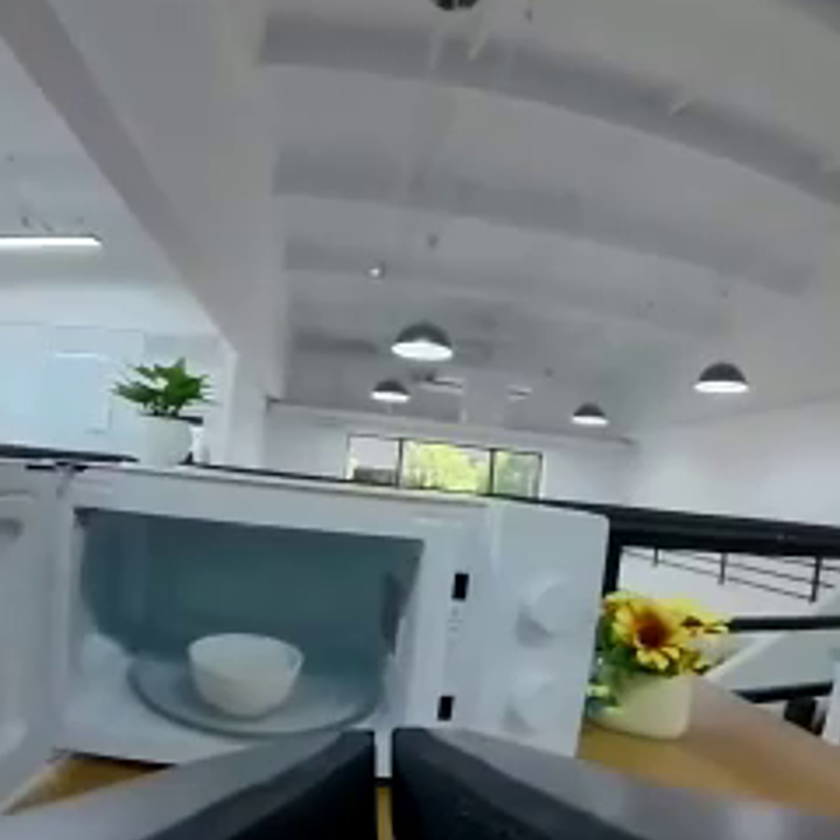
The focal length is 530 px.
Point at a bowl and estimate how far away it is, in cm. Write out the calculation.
Position in the image: (243, 677)
Edges: (194, 675), (295, 675)
Size in pixels = 295 - 194 = 101 px
Actual size ≈ 8.8 cm
Distance from the camera = focal length · actual size / size in pixels = 530 · 8.8 / 101 = 46.2 cm
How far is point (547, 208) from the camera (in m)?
4.166
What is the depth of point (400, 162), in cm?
386.0
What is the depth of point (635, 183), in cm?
371.6
